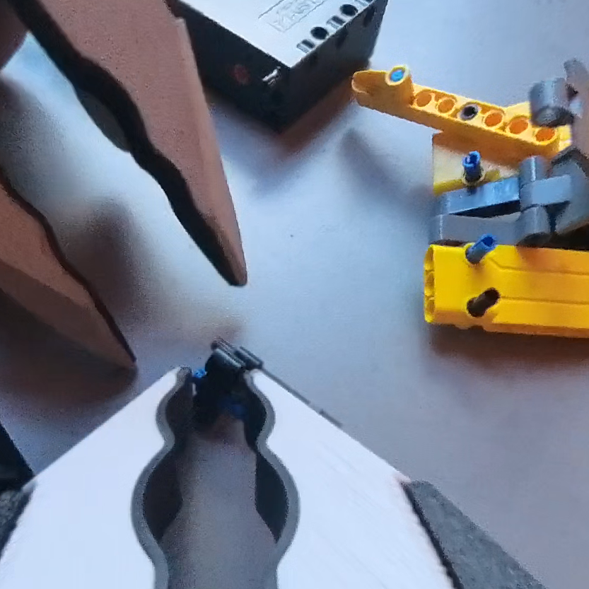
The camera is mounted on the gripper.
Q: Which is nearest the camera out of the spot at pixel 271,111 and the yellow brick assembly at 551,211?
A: The yellow brick assembly at 551,211.
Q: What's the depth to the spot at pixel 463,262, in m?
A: Approx. 0.181m.
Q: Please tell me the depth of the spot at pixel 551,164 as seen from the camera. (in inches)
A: Approx. 7.0in.
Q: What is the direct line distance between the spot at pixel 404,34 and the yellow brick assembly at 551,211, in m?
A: Approx. 0.119m.
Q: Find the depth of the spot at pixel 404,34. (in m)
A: Approx. 0.266m.
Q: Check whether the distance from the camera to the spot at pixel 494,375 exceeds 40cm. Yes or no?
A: No.
